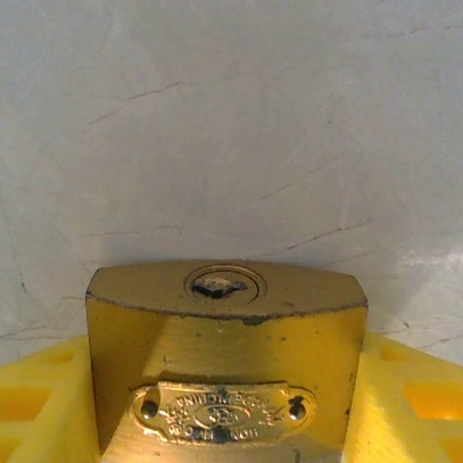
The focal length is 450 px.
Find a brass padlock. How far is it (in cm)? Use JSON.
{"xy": [224, 361], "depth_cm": 7.1}
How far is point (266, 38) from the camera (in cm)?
7.2
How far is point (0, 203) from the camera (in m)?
0.08
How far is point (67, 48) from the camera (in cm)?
7.2
